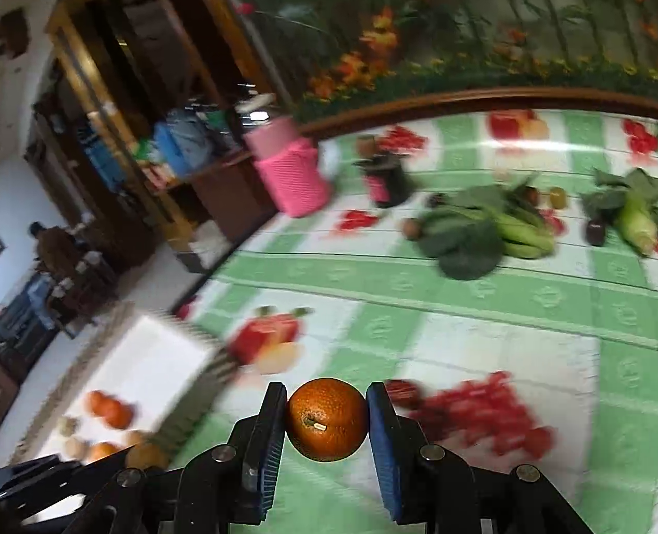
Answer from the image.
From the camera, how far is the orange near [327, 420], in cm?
That's 9.7 centimetres.
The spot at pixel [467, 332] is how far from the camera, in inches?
Depth: 8.4 inches.
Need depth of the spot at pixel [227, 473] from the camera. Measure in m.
Roughly 0.065 metres from the viewpoint.
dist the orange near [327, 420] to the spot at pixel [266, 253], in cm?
Roughly 34.9 centimetres in a straight line.
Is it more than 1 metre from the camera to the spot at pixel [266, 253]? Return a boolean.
False
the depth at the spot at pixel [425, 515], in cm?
The spot at pixel [425, 515] sits about 5.7 centimetres away.
